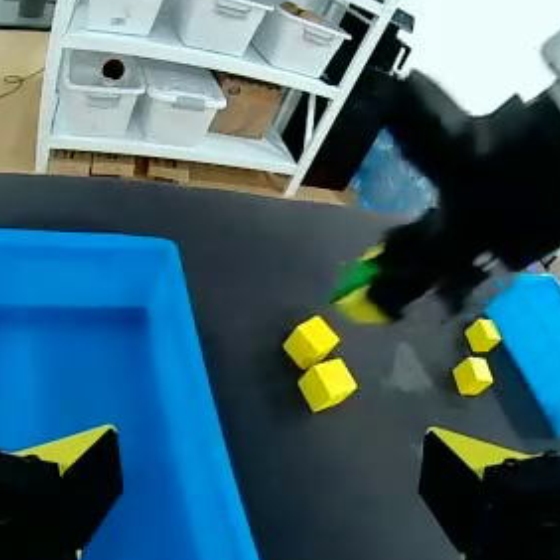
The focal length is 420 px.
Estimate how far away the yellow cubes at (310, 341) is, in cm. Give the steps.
Physical span ~ 4.1 cm
Edges: (291, 356), (329, 328)
Span in the image = sqrt((329 - 291)**2 + (356 - 328)**2) = 47 px
Distance = focal length * physical span / span in the image = 420 * 4.1 / 47 = 36.6 cm
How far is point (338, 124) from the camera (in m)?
1.78
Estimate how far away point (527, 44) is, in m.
2.12
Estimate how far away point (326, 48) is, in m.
1.40
